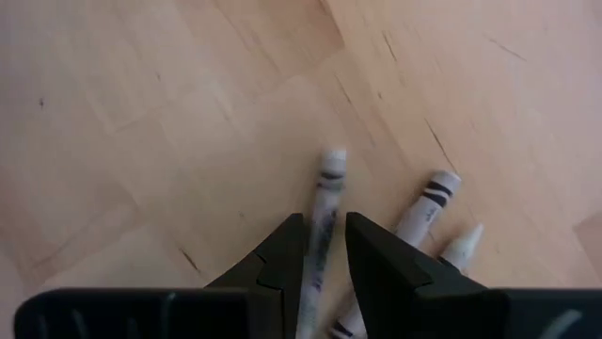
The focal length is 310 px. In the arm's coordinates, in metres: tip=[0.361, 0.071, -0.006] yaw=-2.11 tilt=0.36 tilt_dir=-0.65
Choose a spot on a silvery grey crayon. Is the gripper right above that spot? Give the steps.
Silvery grey crayon: pixel (329, 179)
Spot straight below the gripper: (329, 222)
Error right in the image ≈ 0.000 m
Error up in the image ≈ 0.015 m
Image right, in the arm's axes = (cos(yaw), sin(yaw)) = (cos(-2.11), sin(-2.11)) = (-0.513, -0.858)
Image up, in the arm's axes = (-sin(yaw), cos(yaw)) = (0.858, -0.513)
Move = error right × image right + error up × image up = 0.000 × (-0.513, -0.858) + 0.015 × (0.858, -0.513) = (0.013, -0.008) m
New position = tip + move = (0.361, 0.071) + (0.013, -0.008) = (0.374, 0.063) m
Distance to move = √(0.013² + (-0.008)²) = 0.015 m
Lined up (within 0.02 m)? 0.015 < 0.02, so yes
